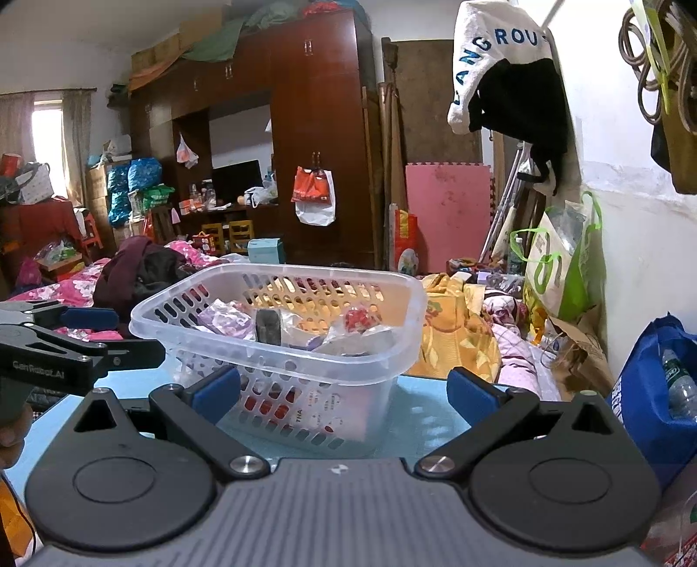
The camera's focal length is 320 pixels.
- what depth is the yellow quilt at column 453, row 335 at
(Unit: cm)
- 87.0 centimetres
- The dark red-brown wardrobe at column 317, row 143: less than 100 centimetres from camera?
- Nope
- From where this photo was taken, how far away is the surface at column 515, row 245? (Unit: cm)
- 84.0 centimetres
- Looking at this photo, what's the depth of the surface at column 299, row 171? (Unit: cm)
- 243.4 centimetres
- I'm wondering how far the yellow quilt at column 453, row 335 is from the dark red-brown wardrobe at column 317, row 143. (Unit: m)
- 2.015 metres
